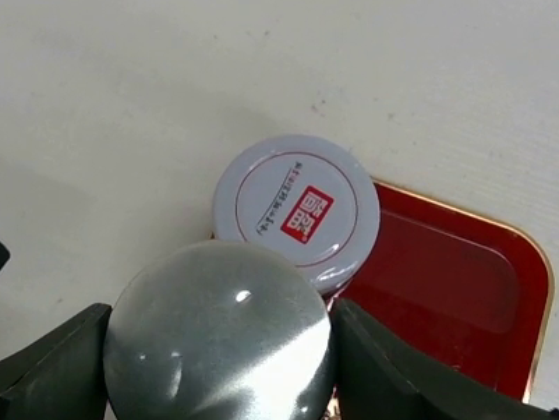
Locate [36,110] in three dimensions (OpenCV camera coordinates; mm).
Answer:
(-145, -59, 322)

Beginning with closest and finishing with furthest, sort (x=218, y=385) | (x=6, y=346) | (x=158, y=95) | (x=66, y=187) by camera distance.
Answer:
(x=218, y=385) < (x=6, y=346) < (x=66, y=187) < (x=158, y=95)

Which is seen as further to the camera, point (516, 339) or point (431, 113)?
point (431, 113)

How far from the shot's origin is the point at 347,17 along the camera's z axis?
354mm

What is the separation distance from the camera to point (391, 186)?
0.29m

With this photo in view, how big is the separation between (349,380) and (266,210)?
0.09 metres

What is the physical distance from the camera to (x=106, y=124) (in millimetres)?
320

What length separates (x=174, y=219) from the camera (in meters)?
0.30

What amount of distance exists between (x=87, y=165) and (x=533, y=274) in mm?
246

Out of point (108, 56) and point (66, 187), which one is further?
point (108, 56)

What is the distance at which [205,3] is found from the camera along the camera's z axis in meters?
0.35

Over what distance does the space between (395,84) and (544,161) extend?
9.5 cm

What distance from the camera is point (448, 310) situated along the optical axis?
0.29 m

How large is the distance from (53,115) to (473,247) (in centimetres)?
25.0

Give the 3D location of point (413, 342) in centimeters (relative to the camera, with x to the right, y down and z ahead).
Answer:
(6.8, 6.8, 28.0)

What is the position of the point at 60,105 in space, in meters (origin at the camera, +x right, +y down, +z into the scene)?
(-0.131, -0.063, 0.323)

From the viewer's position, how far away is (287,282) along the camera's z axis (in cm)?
13.1

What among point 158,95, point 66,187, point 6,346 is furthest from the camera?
point 158,95

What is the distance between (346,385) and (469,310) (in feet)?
0.60

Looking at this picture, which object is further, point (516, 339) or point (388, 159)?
point (388, 159)

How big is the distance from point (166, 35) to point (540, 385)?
28.9cm

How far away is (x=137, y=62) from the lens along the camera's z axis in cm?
33.6

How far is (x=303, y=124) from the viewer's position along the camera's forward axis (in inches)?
12.79
